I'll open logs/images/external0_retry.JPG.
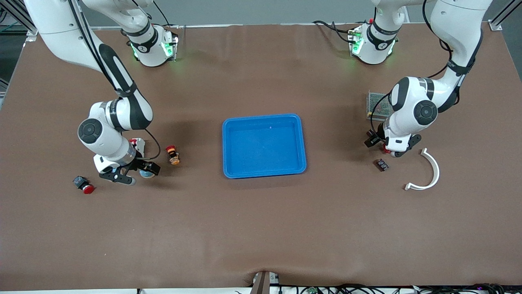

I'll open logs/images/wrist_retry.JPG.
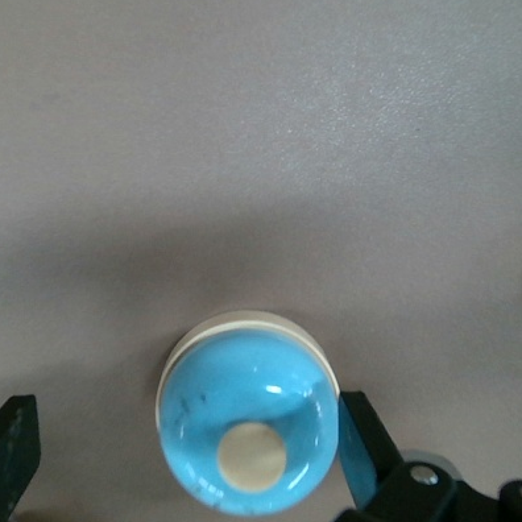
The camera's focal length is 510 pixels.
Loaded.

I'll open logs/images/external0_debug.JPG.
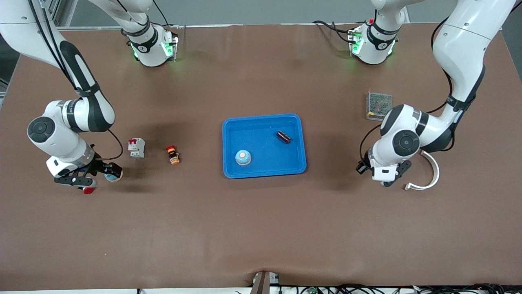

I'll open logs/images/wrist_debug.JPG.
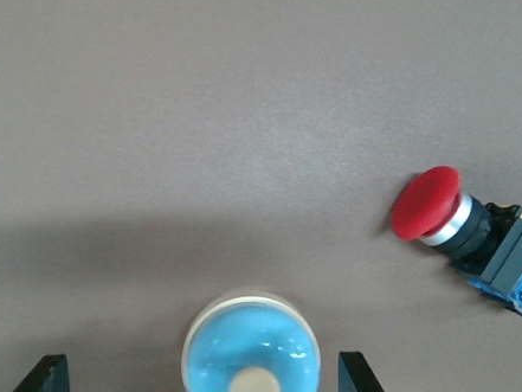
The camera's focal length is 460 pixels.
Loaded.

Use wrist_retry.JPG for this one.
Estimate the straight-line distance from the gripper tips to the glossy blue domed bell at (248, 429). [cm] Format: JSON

{"value_cm": 2.5}

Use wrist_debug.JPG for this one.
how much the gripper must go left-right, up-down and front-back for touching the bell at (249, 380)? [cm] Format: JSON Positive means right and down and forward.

{"right_cm": 1.7, "down_cm": 1.6, "forward_cm": 1.6}

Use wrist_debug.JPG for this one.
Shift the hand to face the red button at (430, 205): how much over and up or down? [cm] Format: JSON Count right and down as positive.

{"right_cm": 9.5, "down_cm": -5.1}

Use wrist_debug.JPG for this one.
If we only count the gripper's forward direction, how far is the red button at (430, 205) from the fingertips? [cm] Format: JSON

{"value_cm": 3.5}

